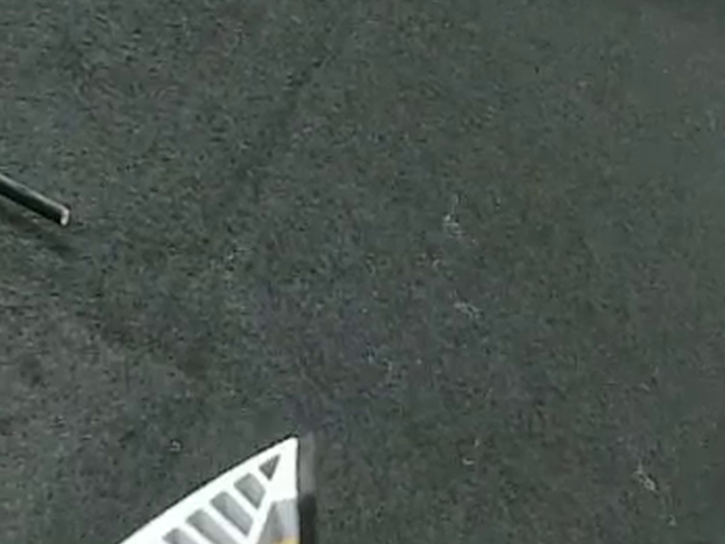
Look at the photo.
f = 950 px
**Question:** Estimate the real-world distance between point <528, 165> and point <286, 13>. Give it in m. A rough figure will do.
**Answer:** 0.09 m

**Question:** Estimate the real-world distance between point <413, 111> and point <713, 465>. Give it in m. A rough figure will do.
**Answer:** 0.14 m

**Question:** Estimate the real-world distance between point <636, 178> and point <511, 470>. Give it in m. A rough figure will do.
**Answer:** 0.12 m

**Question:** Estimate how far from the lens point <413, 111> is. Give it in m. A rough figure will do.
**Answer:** 0.30 m

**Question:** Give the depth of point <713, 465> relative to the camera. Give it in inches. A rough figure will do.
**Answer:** 10 in

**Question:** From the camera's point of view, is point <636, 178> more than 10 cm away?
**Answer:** yes

